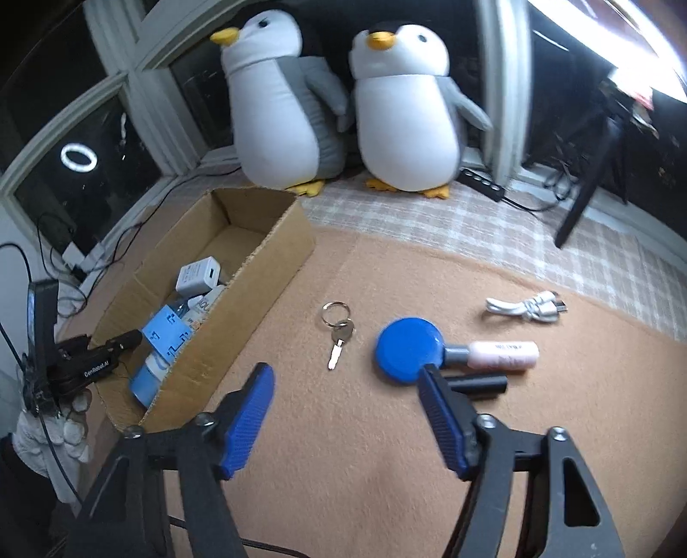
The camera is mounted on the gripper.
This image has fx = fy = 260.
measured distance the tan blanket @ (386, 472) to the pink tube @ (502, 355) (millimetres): 112
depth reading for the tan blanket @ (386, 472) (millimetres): 149
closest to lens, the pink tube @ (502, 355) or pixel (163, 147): pink tube @ (502, 355)
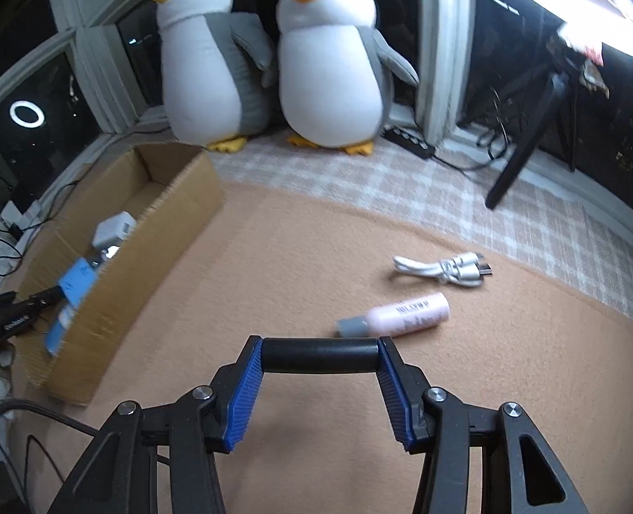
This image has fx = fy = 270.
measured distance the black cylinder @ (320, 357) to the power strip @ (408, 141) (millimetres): 275
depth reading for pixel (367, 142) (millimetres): 286
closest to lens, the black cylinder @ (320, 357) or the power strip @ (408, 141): black cylinder
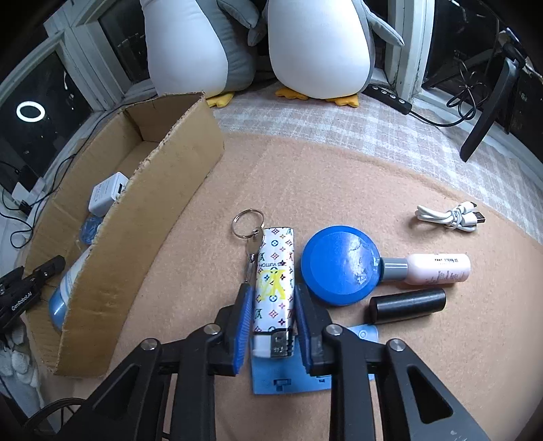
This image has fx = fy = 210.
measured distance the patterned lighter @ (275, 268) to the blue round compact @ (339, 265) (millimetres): 38
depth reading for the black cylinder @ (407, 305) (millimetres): 100
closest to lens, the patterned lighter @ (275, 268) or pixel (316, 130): patterned lighter @ (275, 268)
